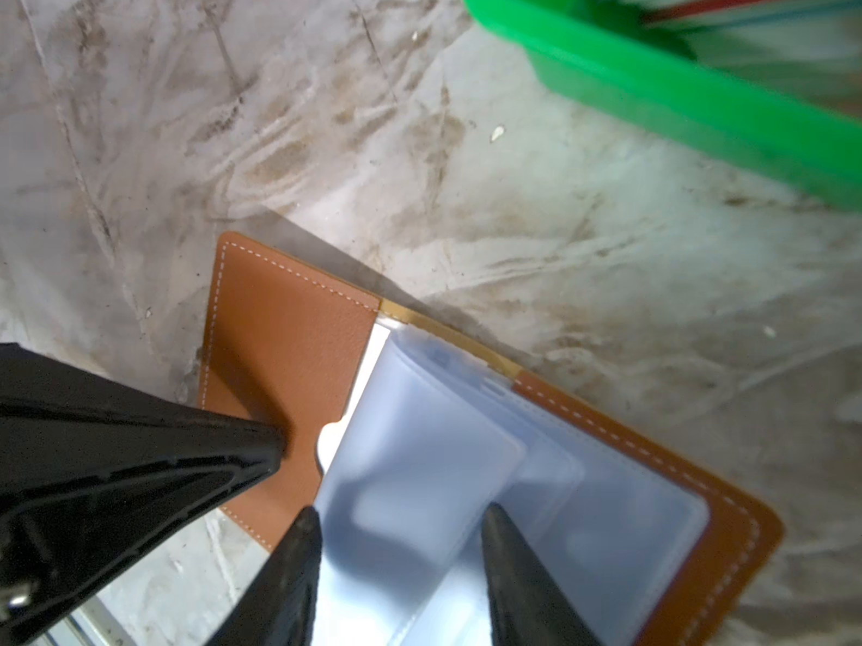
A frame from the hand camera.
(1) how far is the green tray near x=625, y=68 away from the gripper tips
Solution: About 10 centimeters.
